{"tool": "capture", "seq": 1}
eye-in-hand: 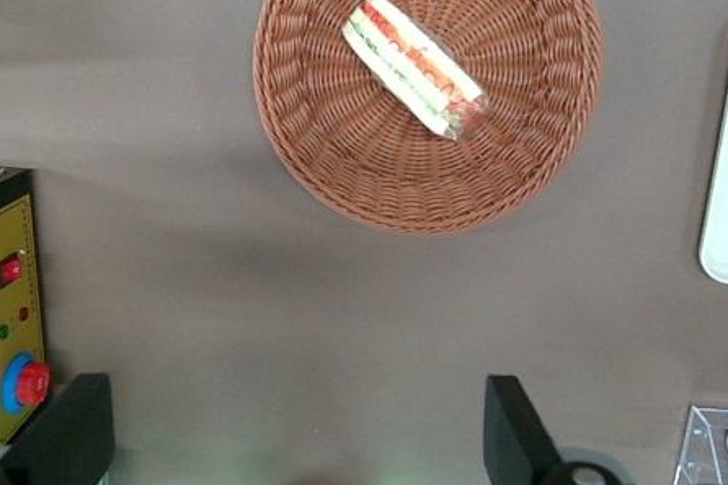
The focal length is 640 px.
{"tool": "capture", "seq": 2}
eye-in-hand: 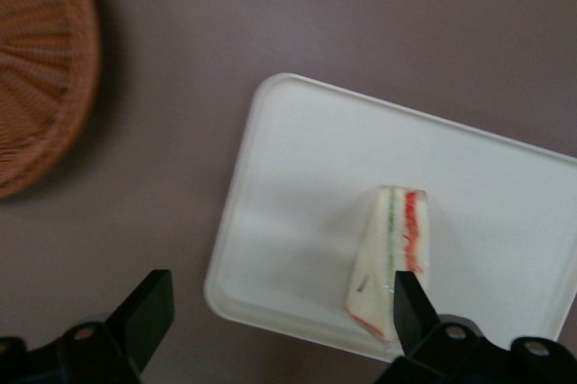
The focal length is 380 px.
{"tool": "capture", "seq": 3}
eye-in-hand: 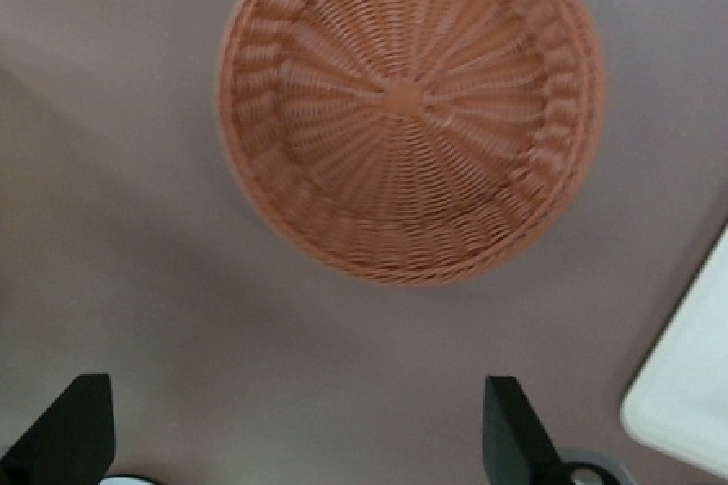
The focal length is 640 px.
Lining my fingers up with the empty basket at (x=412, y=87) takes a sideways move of 65 mm right.
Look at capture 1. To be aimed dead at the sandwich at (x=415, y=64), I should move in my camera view up.
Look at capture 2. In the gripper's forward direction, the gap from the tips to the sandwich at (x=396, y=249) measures 174 mm.
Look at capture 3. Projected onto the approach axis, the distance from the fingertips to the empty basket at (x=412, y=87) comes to 373 mm.
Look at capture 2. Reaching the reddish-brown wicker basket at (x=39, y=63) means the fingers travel 252 mm left, 106 mm up and 220 mm forward.
